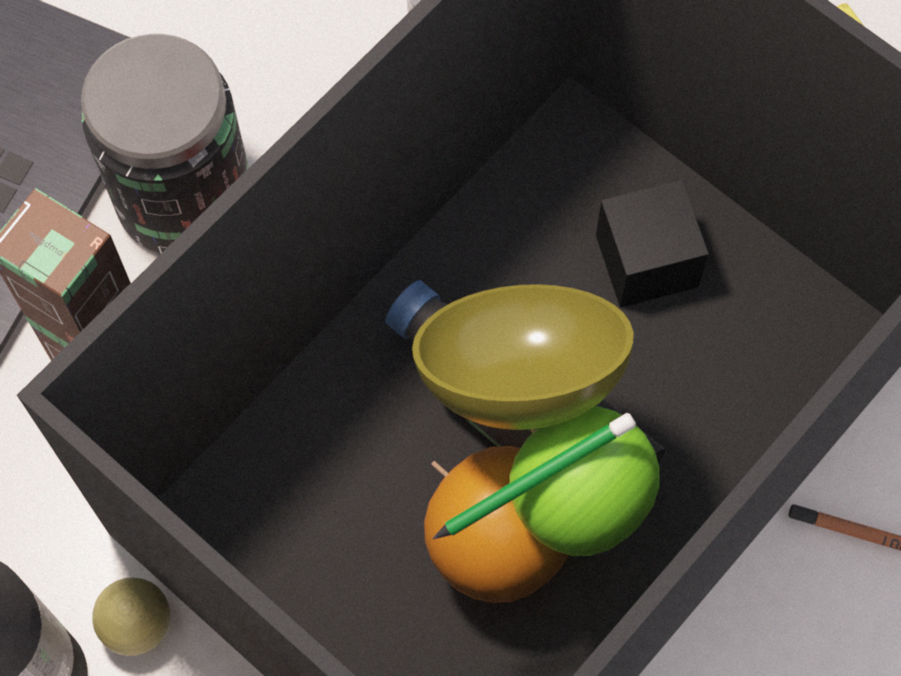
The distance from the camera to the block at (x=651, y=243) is 39.1 in.
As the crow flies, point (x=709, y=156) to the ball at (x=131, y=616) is 15.8 in.
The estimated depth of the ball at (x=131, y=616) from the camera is 36.6 in.
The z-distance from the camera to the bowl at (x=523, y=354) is 35.5 in.
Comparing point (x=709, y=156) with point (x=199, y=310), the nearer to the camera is point (x=199, y=310).
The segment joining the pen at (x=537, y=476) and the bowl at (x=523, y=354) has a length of 3.4 in.
